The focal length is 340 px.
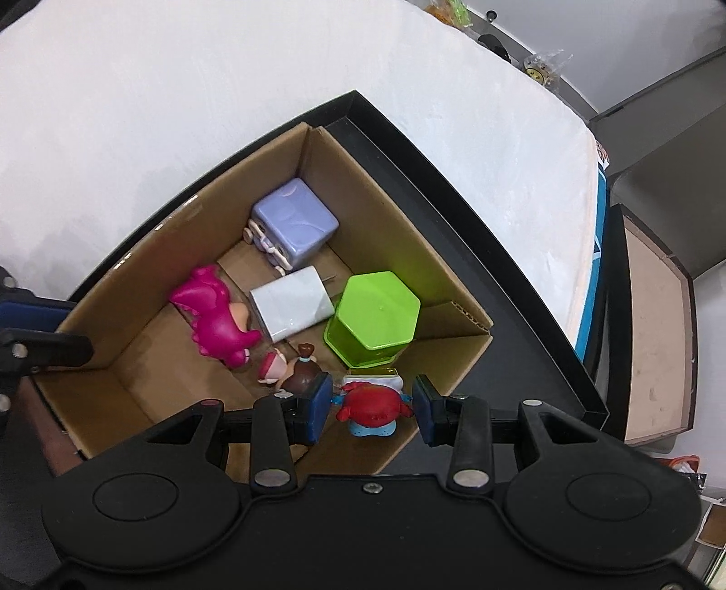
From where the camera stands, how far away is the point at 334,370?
0.23 metres

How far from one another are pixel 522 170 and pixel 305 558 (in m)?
0.38

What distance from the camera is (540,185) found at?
33.0 centimetres

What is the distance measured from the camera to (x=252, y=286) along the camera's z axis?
0.22 m

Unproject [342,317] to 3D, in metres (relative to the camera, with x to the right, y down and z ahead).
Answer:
(-0.017, 0.009, 0.184)

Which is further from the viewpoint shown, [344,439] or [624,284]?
[624,284]

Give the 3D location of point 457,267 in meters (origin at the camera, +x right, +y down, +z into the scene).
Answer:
(0.072, -0.028, 0.282)

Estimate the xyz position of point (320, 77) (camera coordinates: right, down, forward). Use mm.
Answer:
(-50, -210, 267)

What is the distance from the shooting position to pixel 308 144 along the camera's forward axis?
0.561ft

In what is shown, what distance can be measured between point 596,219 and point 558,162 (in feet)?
0.29

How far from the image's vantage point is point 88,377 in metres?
0.15

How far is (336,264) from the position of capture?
23.8 centimetres

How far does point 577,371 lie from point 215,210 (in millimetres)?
330

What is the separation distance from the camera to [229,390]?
20.4 cm

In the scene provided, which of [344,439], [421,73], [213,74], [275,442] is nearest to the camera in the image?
[275,442]

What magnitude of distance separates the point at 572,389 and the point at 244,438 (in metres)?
0.34

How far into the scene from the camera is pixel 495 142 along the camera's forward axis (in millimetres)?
319

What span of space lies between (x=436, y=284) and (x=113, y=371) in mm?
223

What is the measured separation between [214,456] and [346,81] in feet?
1.05

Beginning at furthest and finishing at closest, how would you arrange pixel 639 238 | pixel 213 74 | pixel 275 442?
1. pixel 639 238
2. pixel 213 74
3. pixel 275 442

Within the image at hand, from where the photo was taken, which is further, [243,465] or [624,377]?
[624,377]

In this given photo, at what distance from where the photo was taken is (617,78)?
2.853ft

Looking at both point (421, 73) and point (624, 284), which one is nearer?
point (421, 73)
